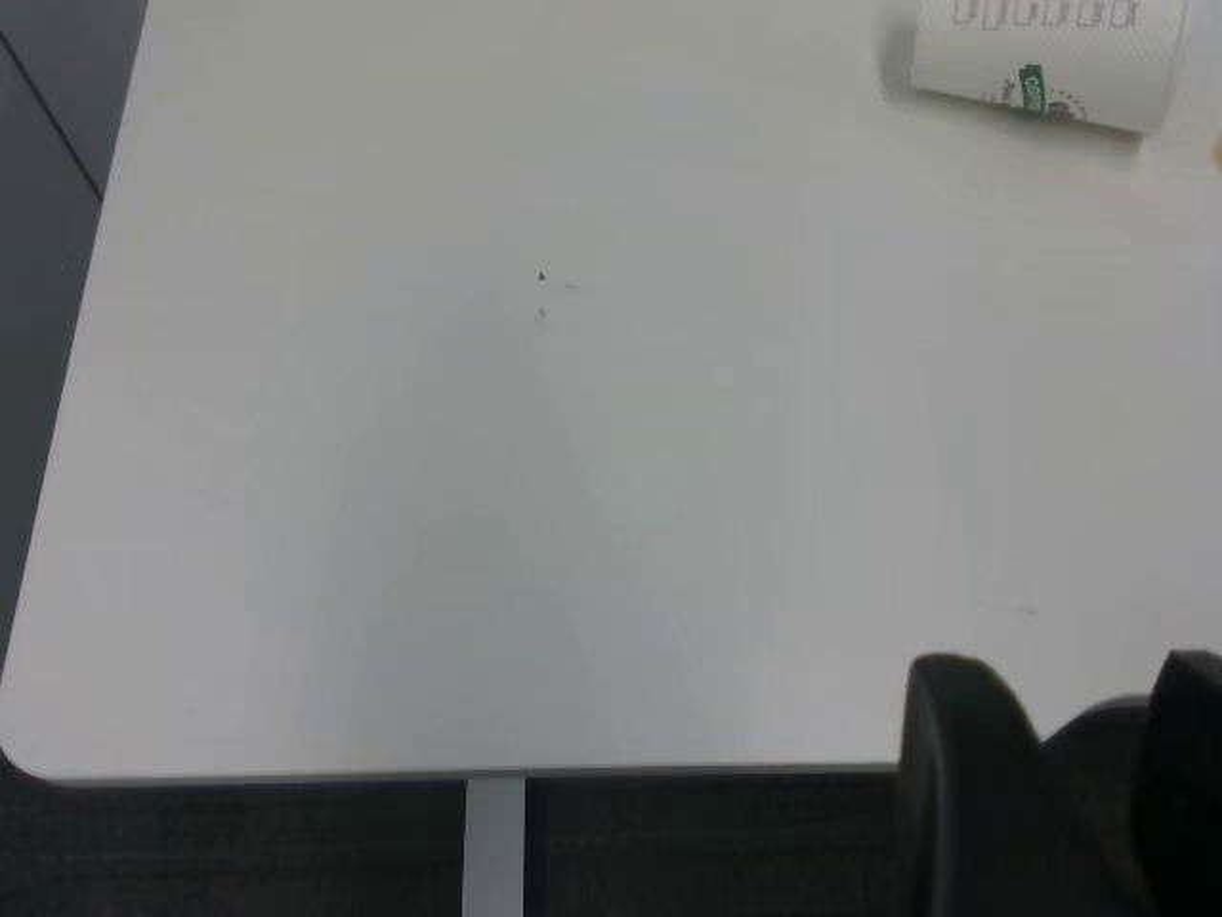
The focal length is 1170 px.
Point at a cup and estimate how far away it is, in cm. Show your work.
Pixel: (1043, 56)
Edges: (911, 67), (1175, 67)
Apparent span = 1175 − 911 = 264 px
Real span ≈ 12.3 cm
Distance = focal length × real span ÷ apparent span = 1170 × 12.3 ÷ 264 = 54.5 cm
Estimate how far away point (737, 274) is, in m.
0.56
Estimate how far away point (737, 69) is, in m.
0.62
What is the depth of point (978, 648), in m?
0.48
